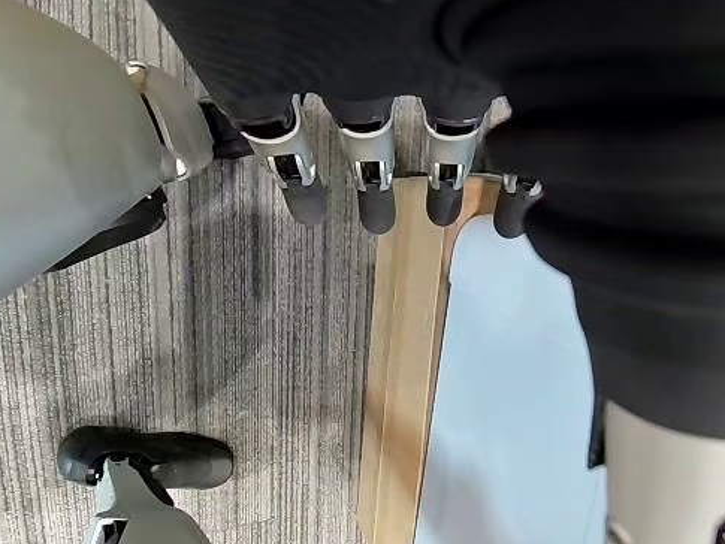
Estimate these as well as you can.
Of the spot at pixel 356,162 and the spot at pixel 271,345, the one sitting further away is the spot at pixel 271,345.
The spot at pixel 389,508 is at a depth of fifty-six centimetres.
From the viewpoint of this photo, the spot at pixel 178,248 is fifty-eight centimetres away.
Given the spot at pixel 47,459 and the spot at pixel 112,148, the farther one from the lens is the spot at pixel 47,459.
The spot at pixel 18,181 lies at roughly sixteen centimetres from the camera.
